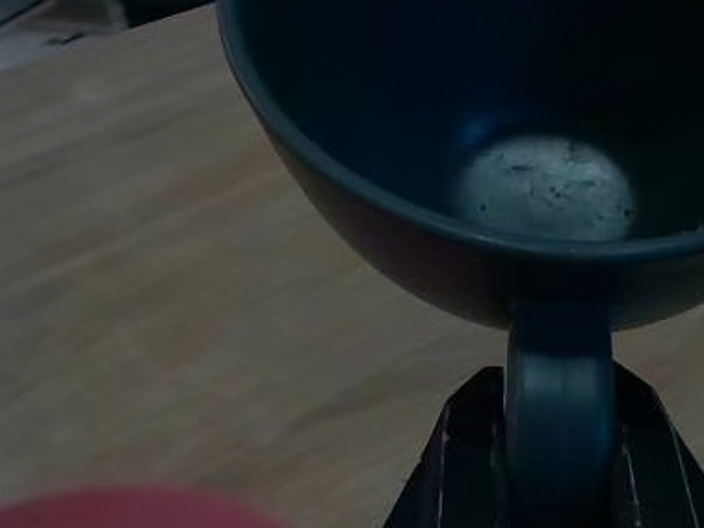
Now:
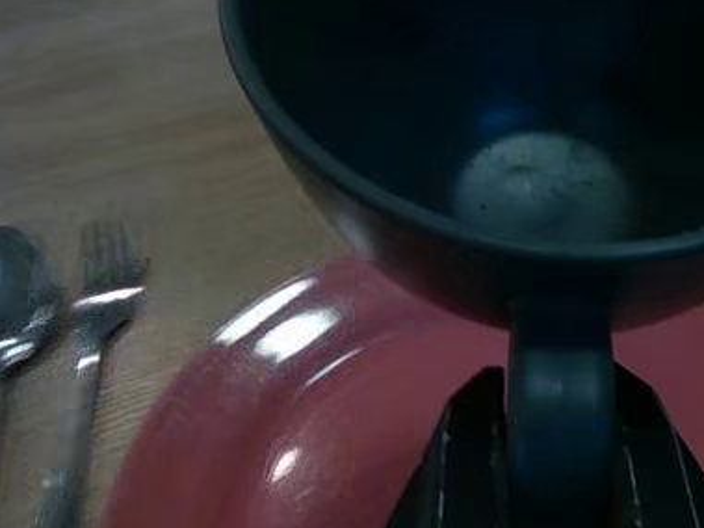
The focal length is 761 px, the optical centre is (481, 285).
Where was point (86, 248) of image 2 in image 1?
out of view
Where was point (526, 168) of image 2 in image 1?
moved
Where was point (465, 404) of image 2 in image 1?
on the gripper
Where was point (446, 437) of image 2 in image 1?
on the gripper
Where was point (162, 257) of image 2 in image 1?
out of view
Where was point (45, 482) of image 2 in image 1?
out of view
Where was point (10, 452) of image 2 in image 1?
out of view
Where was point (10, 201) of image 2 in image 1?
out of view
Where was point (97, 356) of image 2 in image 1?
out of view
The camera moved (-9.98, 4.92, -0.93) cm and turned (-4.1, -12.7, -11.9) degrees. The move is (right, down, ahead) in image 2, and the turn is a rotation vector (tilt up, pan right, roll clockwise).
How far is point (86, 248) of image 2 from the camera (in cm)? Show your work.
Same point in image 1: out of view, so can't triangulate
Estimated depth ≈ 30.7 cm
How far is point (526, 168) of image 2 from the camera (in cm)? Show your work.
Same point in image 1: it moved, so can't triangulate
Estimated depth ≈ 16.3 cm
